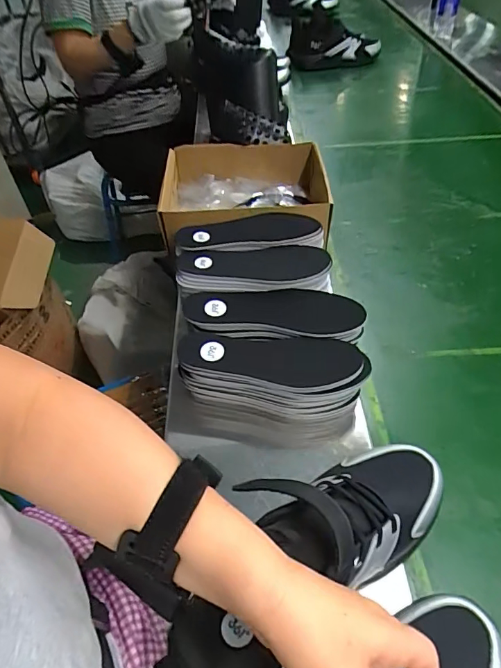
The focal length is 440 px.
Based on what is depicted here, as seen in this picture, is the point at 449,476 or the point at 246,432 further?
the point at 246,432

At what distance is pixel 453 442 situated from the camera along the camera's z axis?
526mm

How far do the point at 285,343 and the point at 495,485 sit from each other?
27.9 cm

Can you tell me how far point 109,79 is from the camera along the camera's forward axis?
1.067 metres

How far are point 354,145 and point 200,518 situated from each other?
100.6cm

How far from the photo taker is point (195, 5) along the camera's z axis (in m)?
0.999

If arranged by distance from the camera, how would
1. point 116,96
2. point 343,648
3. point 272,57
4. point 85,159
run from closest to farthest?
1. point 343,648
2. point 272,57
3. point 116,96
4. point 85,159

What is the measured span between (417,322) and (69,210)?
151.2cm

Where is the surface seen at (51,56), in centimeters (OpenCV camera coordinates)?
(-55.1, -76.8, 122.5)

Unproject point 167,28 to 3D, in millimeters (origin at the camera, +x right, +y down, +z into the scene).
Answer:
(-168, -618, 896)

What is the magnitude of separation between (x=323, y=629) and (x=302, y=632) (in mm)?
10

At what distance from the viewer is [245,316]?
0.545 m

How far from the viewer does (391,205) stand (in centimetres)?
88.6

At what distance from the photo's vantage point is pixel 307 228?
2.014 ft

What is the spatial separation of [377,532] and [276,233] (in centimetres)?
40.1

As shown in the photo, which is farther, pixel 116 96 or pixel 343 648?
pixel 116 96

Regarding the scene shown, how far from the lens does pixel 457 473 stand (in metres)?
0.497

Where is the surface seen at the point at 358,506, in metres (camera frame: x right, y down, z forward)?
(0.092, 0.147, 0.376)

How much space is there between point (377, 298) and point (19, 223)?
35.65 inches

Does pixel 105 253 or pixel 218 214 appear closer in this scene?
pixel 218 214

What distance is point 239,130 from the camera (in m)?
0.781

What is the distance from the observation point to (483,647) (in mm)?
325

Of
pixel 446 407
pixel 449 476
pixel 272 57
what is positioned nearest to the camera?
pixel 449 476
